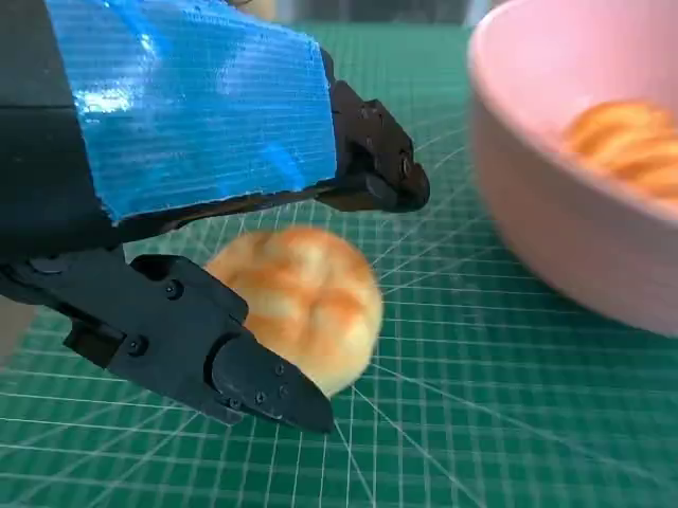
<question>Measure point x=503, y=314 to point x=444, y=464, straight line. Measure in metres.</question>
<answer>I get 0.075m.</answer>
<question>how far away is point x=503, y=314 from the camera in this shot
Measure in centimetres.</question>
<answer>Approximately 19.4cm.</answer>
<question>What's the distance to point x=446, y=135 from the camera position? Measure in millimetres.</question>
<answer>284mm or so.</answer>
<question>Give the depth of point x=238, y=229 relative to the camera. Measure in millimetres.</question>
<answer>Roughly 230mm from the viewpoint.</answer>
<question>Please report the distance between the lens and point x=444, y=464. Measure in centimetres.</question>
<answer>I'd say 15.3cm.</answer>
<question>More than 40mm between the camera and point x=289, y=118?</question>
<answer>yes</answer>
